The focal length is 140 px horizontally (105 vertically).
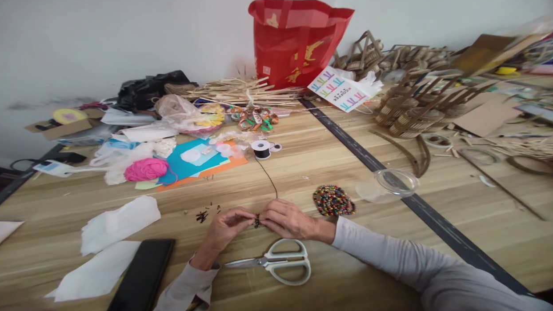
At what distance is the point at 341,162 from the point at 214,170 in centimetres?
42.1

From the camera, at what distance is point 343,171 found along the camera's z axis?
43.8cm

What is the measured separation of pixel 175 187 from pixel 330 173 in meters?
0.48

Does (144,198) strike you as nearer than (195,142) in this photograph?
Yes

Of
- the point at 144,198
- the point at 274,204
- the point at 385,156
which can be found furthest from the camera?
the point at 385,156

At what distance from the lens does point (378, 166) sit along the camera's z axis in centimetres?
45.1

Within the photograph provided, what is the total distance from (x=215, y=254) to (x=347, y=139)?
22.98 inches

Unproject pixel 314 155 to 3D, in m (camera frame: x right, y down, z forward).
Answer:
(0.129, 0.001, 0.487)

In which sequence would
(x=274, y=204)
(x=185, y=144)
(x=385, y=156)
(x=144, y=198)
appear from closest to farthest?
(x=274, y=204) → (x=144, y=198) → (x=385, y=156) → (x=185, y=144)

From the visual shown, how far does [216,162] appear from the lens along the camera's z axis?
0.47 m

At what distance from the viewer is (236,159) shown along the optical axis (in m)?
0.48

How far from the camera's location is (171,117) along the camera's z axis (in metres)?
0.50

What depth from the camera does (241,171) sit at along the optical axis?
443 millimetres

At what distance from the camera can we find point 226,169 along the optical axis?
0.45m

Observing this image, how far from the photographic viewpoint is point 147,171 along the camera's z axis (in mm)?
396

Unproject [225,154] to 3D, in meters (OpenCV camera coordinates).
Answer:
(-0.182, -0.006, 0.482)

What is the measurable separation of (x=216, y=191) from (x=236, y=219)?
0.13 metres

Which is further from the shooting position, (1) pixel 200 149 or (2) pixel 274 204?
(1) pixel 200 149

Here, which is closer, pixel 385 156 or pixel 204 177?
pixel 204 177

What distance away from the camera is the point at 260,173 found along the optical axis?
1.441 ft

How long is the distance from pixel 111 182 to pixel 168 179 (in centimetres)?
19.4

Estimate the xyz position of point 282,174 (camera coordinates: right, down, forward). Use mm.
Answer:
(19, 81, 434)

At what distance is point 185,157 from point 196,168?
0.274 feet
